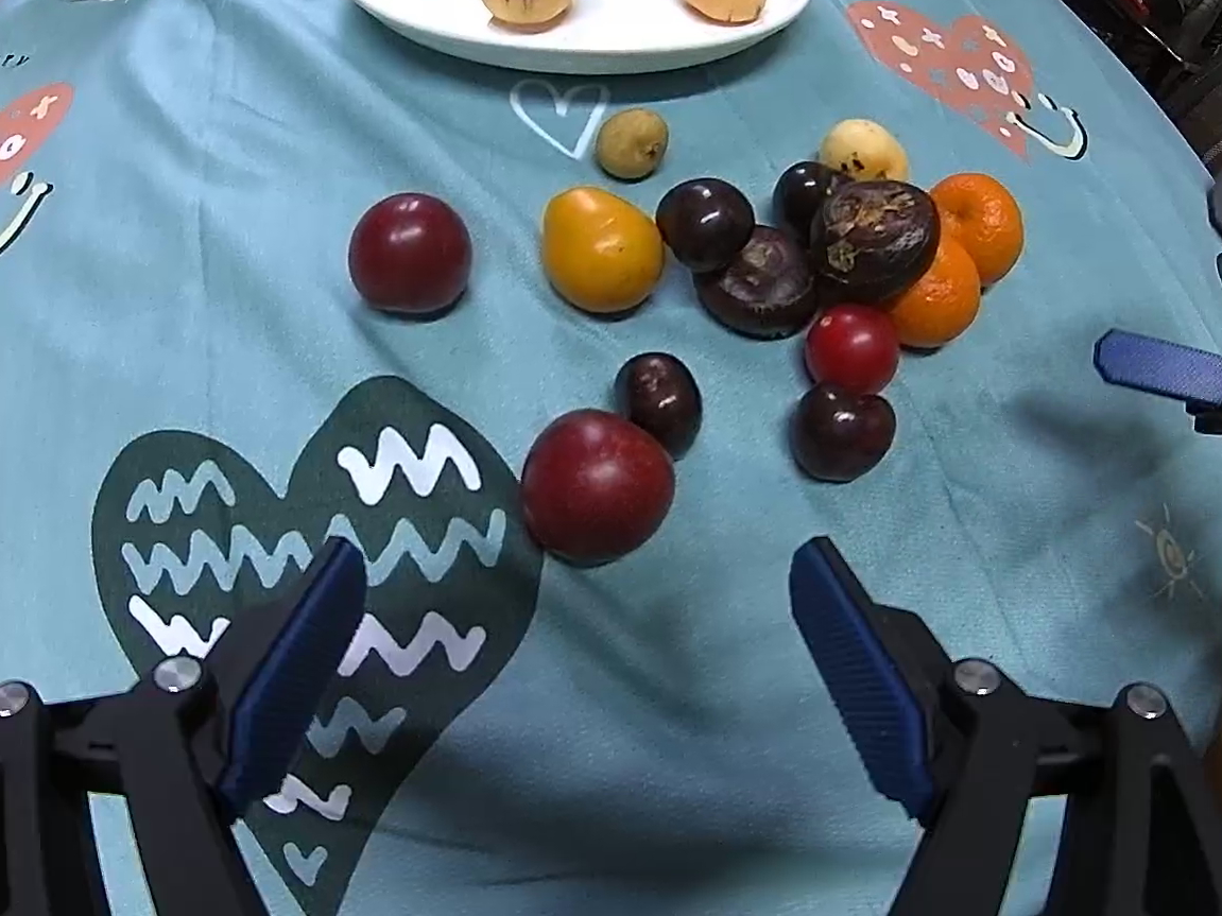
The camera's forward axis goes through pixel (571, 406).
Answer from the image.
Suppose the camera sits at the origin with axes x right, y down, z forward. Where, in inches, is the red plum? 0.2, 1.1, 6.1
x, y, z in inches of the loose fruits relative to the camera (x right, y down, z forward)? 2.8, -1.3, 8.2
